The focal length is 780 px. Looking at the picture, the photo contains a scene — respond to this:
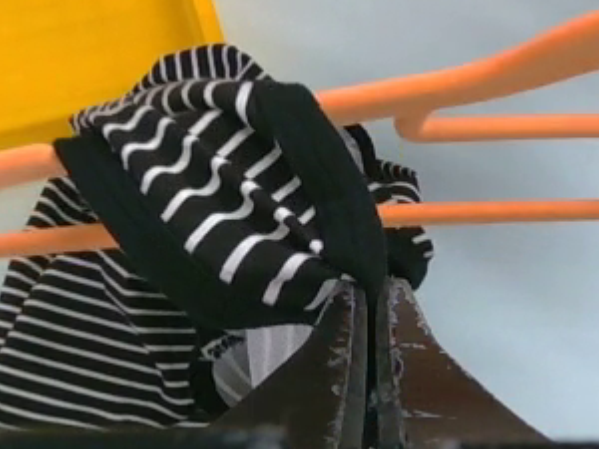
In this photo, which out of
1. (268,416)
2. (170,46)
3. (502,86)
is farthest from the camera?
(170,46)

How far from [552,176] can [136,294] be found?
0.275 metres

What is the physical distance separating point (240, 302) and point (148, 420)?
0.292 meters

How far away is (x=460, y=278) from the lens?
478mm

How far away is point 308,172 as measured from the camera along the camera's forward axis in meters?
0.164

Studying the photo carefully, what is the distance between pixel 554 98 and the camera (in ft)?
1.762

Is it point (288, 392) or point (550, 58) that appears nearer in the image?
point (288, 392)

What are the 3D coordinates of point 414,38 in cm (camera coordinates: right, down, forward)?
(8.4, -13.6, 56.3)

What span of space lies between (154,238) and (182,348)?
0.892 ft

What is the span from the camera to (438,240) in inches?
19.29

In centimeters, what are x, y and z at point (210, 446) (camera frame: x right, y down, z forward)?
(-0.4, 1.0, 3.6)

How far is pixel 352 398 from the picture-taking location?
3.65 inches

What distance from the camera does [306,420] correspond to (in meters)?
0.083

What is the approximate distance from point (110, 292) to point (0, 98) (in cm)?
18.3

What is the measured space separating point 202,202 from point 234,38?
419 mm

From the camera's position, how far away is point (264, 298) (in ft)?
0.536

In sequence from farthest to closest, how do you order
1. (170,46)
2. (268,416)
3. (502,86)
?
(170,46), (502,86), (268,416)

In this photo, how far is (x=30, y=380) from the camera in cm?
44.8

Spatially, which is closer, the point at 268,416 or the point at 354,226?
the point at 268,416

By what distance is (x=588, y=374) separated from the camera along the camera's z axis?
1.472 feet

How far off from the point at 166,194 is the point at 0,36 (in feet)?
1.510

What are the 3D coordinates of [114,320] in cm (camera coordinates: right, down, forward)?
(-10.3, 5.4, 45.4)

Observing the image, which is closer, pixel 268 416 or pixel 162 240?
pixel 268 416
